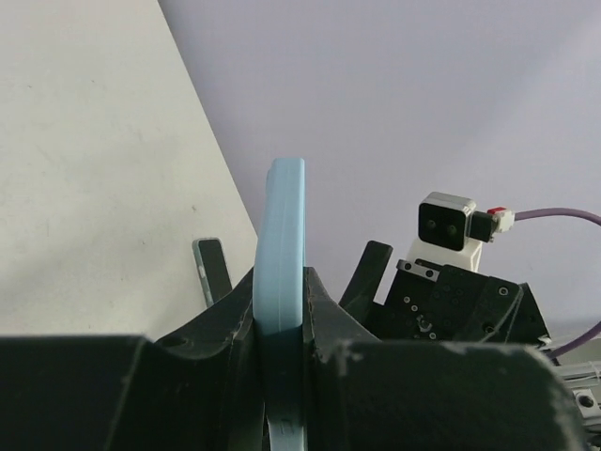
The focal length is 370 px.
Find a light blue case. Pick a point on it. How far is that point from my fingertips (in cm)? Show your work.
Where the fingertips would meet: at (286, 272), depth ≈ 14.9 cm
Light blue case: at (278, 277), depth ≈ 9.3 cm
Ahead = object depth - fingertip depth = 9.3 - 14.9 = -5.6 cm
Right of the fingertips ≈ 0.0 cm
Down from the fingertips ≈ -0.5 cm
Distance = √(ahead² + right² + down²) = √((-5.6)² + 0.0² + (-0.5)²) = 5.6 cm
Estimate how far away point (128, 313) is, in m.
0.44
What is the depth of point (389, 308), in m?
0.32
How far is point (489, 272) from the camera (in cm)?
84.6
